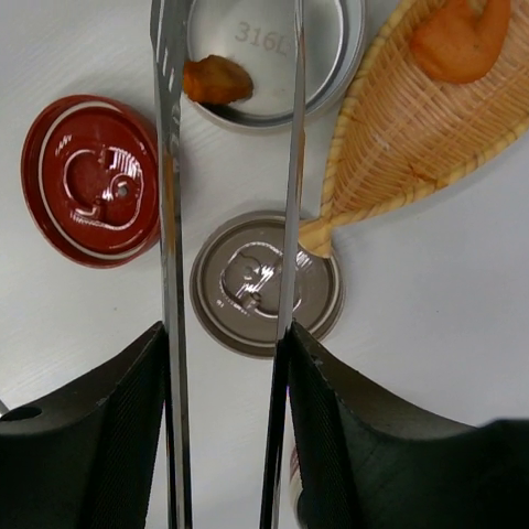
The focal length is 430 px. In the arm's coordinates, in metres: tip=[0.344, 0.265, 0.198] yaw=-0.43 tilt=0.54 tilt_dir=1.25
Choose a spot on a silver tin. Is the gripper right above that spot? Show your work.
Silver tin: at (235, 269)
Going straight down, the gripper lands at: (244, 214)
Offset right in the picture: about -0.006 m
Offset up in the picture: about -0.044 m
Picture right, in the arm's axes = (cos(yaw), sin(yaw)) = (cos(-0.43), sin(-0.43)) = (0.909, -0.417)
Picture up, in the arm's axes = (-sin(yaw), cos(yaw)) = (0.417, 0.909)
Move = offset right * picture right + offset up * picture up = -0.006 * (0.909, -0.417) + (-0.044) * (0.417, 0.909) = (-0.024, -0.037) m
Goal = tip + move = (0.344, 0.265) + (-0.024, -0.037) = (0.320, 0.228) m
Distance to move = sqrt((-0.024)^2 + (-0.037)^2) = 0.044 m
Lined up (within 0.02 m)? 0.044 >= 0.02, so no
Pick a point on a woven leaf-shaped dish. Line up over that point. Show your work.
Woven leaf-shaped dish: at (414, 132)
Going straight down, the gripper lands at: (244, 214)
Offset right in the picture: about 0.113 m
Offset up in the picture: about 0.059 m
Picture right, in the arm's axes = (cos(yaw), sin(yaw)) = (cos(-0.43), sin(-0.43)) = (0.909, -0.417)
Picture up, in the arm's axes = (-sin(yaw), cos(yaw)) = (0.417, 0.909)
Move = offset right * picture right + offset up * picture up = 0.113 * (0.909, -0.417) + 0.059 * (0.417, 0.909) = (0.127, 0.007) m
Goal = tip + move = (0.344, 0.265) + (0.127, 0.007) = (0.471, 0.272) m
Distance to move = sqrt(0.127^2 + 0.007^2) = 0.127 m
Lined up before moving (within 0.02 m)? 0.127 >= 0.02, so no
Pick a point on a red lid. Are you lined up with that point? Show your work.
Red lid: at (88, 157)
Going straight down, the gripper lands at: (244, 214)
Offset right in the picture: about -0.110 m
Offset up in the picture: about 0.040 m
Picture right, in the arm's axes = (cos(yaw), sin(yaw)) = (cos(-0.43), sin(-0.43)) = (0.909, -0.417)
Picture up, in the arm's axes = (-sin(yaw), cos(yaw)) = (0.417, 0.909)
Move = offset right * picture right + offset up * picture up = -0.110 * (0.909, -0.417) + 0.040 * (0.417, 0.909) = (-0.083, 0.082) m
Goal = tip + move = (0.344, 0.265) + (-0.083, 0.082) = (0.261, 0.347) m
Distance to move = sqrt((-0.083)^2 + 0.082^2) = 0.117 m
Lined up (within 0.02 m)? 0.117 >= 0.02, so no
